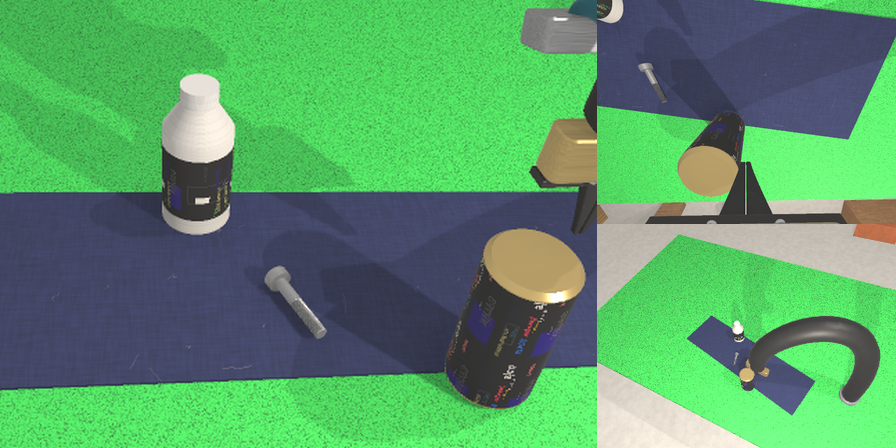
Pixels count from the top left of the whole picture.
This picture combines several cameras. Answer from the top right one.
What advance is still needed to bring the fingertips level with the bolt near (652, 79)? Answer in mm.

118 millimeters

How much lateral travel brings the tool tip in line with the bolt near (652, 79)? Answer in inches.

left: 6 inches

